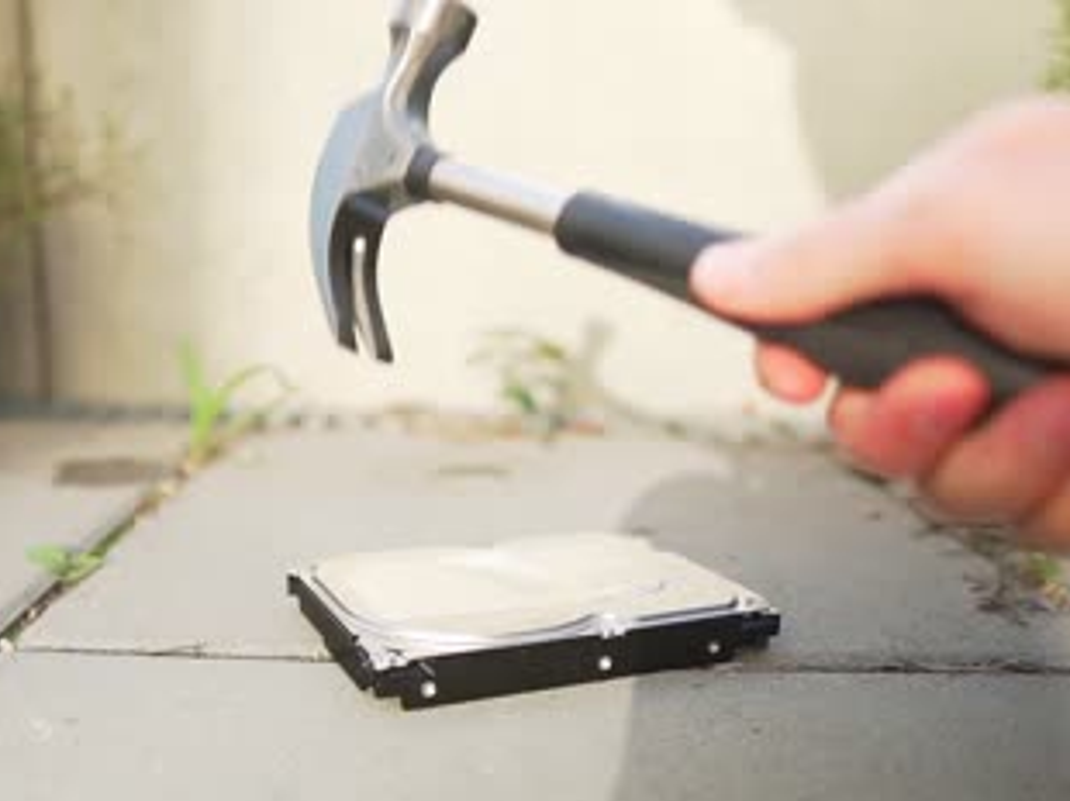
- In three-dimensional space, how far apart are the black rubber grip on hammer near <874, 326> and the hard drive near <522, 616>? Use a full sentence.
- The segment joining the black rubber grip on hammer near <874, 326> and the hard drive near <522, 616> has a length of 19.5 cm.
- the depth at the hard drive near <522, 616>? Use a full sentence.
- From where the picture was taken, the hard drive near <522, 616> is about 61.1 cm away.
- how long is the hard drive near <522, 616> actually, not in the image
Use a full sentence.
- The estimated length of the hard drive near <522, 616> is 14.9 cm.
